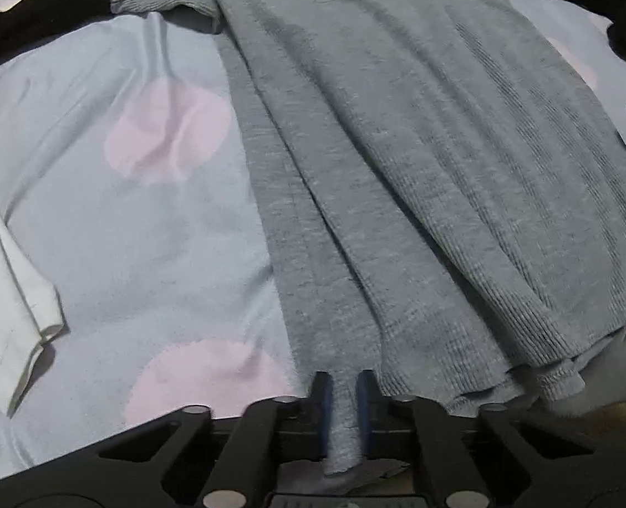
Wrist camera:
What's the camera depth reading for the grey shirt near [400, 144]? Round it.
Roughly 20 centimetres.
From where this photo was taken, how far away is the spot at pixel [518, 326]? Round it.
Around 16 centimetres.
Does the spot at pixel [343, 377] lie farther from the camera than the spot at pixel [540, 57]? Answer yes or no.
no
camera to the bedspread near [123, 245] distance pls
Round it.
17 centimetres or so.
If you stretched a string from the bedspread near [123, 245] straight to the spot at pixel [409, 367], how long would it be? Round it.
Somewhere around 13 centimetres.
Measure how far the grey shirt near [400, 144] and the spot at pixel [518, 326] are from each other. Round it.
~10 centimetres
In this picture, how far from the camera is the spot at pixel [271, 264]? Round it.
17 centimetres.
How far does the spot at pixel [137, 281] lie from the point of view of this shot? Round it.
Its depth is about 17 centimetres.
